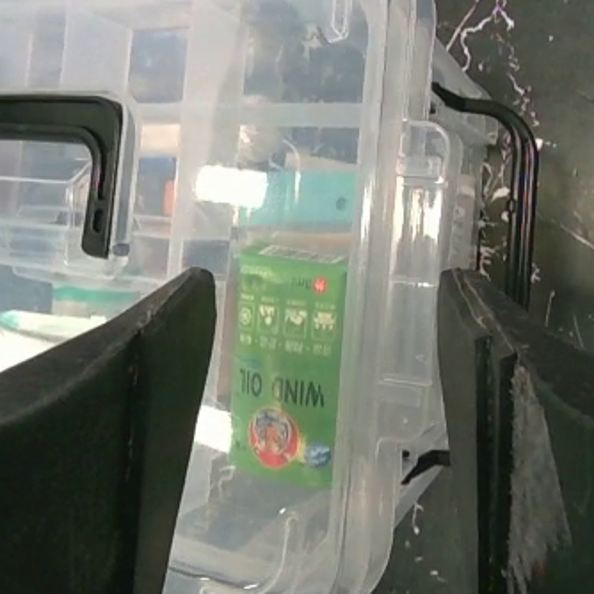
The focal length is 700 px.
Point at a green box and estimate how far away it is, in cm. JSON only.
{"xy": [292, 288], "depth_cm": 17.2}
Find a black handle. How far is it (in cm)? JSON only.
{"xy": [86, 120], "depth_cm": 19.8}
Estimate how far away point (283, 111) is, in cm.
17.8
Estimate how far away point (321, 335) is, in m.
0.169
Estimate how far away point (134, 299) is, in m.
0.187
